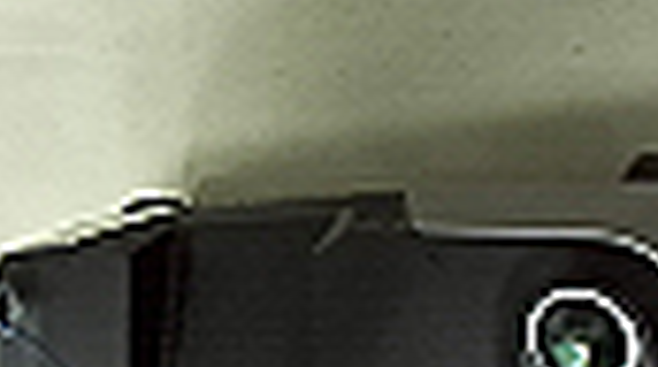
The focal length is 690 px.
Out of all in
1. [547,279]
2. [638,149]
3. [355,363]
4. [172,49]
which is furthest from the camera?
[172,49]

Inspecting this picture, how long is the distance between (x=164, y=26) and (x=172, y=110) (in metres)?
0.11

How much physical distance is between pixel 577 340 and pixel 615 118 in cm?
31.2

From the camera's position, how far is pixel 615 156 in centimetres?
59.6

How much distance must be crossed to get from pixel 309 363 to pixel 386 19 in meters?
0.38

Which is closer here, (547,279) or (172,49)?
(547,279)

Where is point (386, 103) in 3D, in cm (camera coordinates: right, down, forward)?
(6.0, -8.5, 72.3)

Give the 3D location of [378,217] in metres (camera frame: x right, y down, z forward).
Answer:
(0.032, 0.021, 0.446)

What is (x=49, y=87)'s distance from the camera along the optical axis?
3.491 feet

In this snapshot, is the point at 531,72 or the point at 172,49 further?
the point at 172,49

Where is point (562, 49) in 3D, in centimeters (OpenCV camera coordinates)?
(21.0, -12.2, 61.6)

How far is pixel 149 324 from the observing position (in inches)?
22.83

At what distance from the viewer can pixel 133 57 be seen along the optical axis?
37.17 inches

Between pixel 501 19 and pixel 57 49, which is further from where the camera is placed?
pixel 57 49

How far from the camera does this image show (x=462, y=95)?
2.207 ft

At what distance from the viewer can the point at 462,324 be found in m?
0.39

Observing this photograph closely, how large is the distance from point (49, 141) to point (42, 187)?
7.6 cm

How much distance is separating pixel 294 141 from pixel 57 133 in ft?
1.51

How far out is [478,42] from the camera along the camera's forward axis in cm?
66.1

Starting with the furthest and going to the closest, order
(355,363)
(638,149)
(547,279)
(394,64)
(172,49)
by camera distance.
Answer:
(172,49) → (394,64) → (638,149) → (355,363) → (547,279)

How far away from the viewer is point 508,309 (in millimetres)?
372

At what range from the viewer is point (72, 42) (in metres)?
1.02

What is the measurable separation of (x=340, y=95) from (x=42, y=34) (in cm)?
57.5
